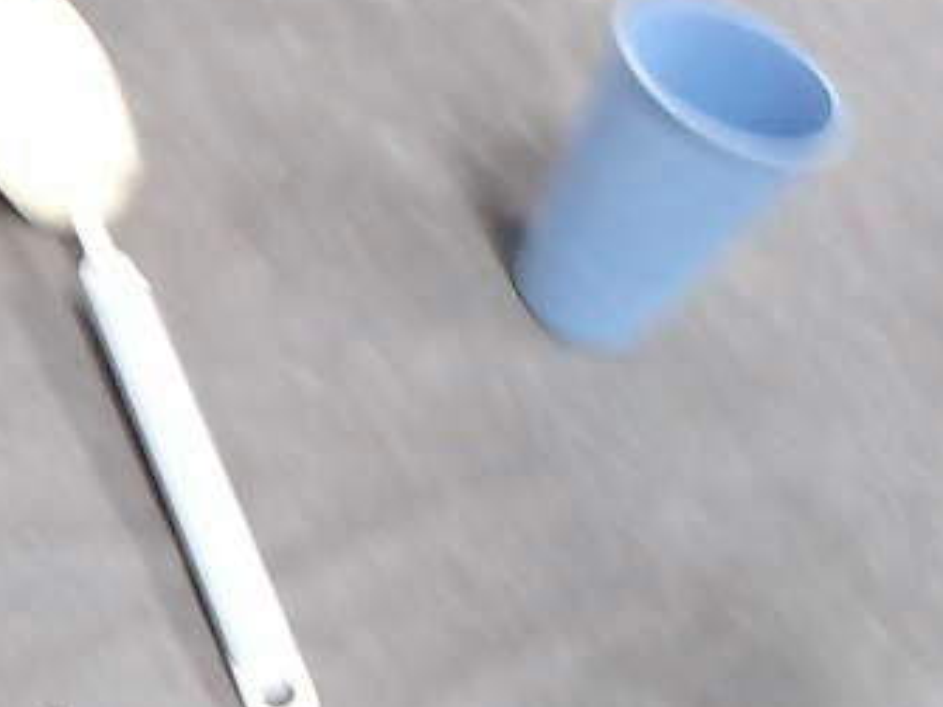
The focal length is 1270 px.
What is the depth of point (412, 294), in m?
0.472
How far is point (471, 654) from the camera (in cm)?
38.9
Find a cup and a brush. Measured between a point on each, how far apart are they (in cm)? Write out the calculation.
Cup: at (674, 164), depth ≈ 43.2 cm
Brush: at (139, 347), depth ≈ 39.2 cm
Difference across the image ≈ 18.7 cm
Depth difference = 43.2 − 39.2 = 4.0 cm
Total distance = √(difference across the image² + depth difference²) = √(18.7² + 4.0²) = 19.1 cm
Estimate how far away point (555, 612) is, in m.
0.409
